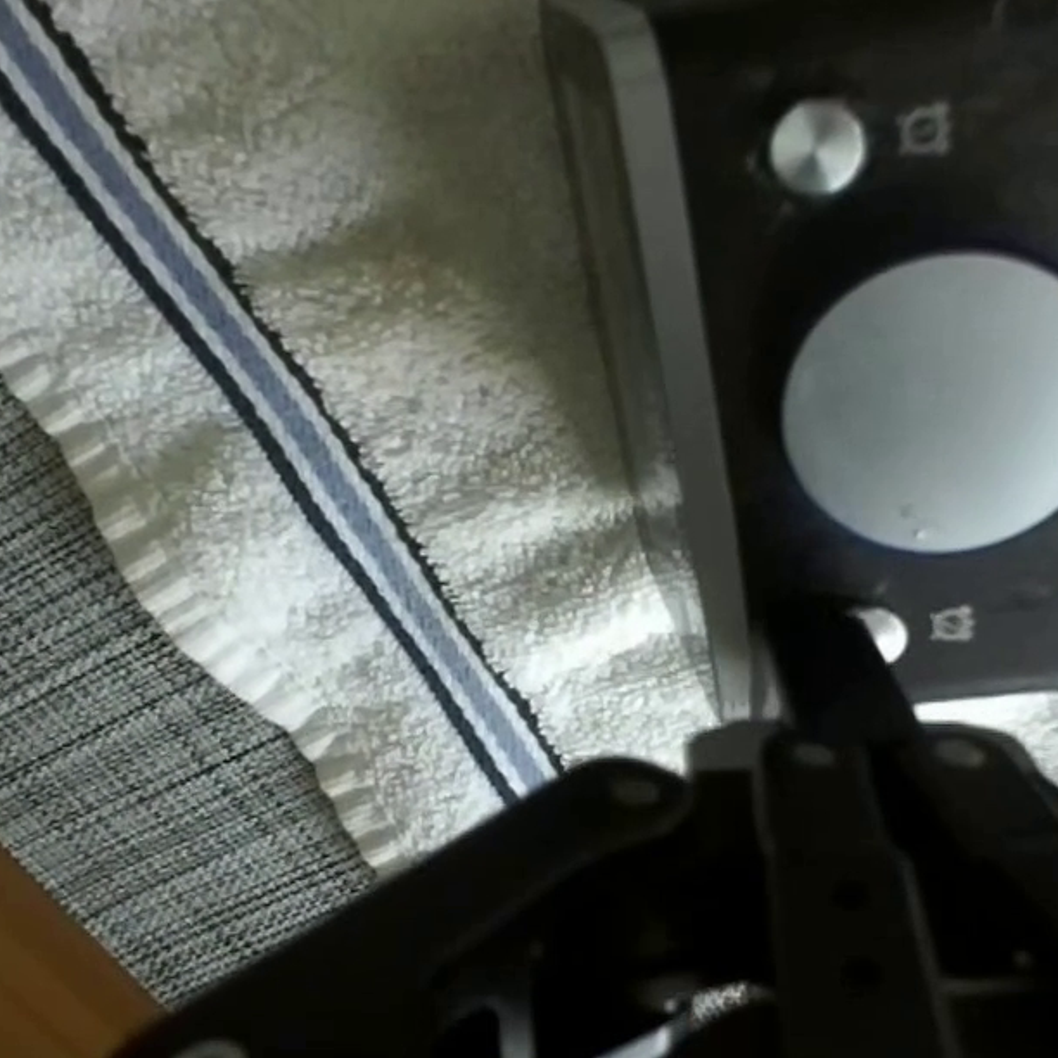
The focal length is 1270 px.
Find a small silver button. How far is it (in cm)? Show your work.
Position in the image: (818, 149)
Opposite edges: (768, 148), (866, 148)
Apparent size = 866 − 768 = 98 px
Actual size ≈ 1.1 cm
Depth = focal length × actual size / apparent size = 1270 × 1.1 / 98 = 14.3 cm
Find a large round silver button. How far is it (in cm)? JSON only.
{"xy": [949, 403], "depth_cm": 14.9}
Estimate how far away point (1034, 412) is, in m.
0.149
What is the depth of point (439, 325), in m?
0.220
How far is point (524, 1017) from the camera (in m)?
0.107
